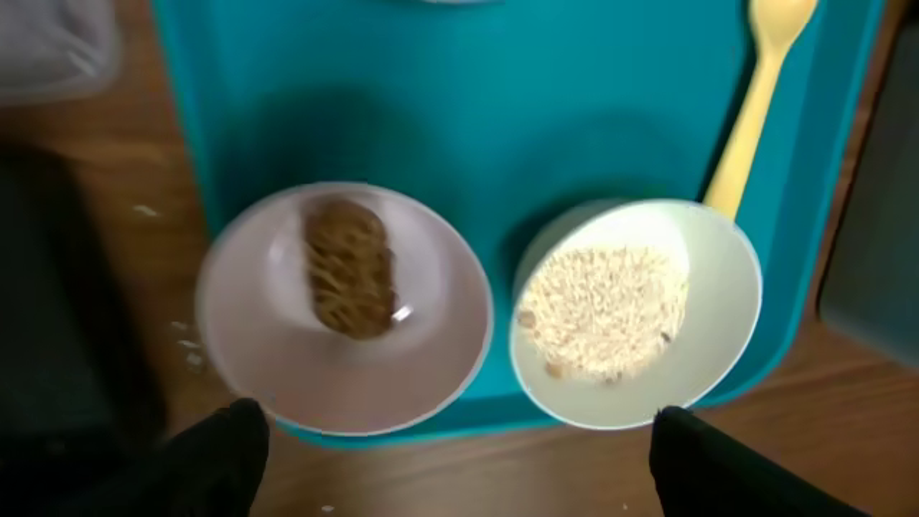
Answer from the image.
the yellow spoon separation from fingertips:
22.6 centimetres.
forward fingertip travel left to the white bowl at pixel [671, 224]:
13.7 centimetres.
the white bowl at pixel [671, 224] sideways correction:
Right: 10.1 centimetres.
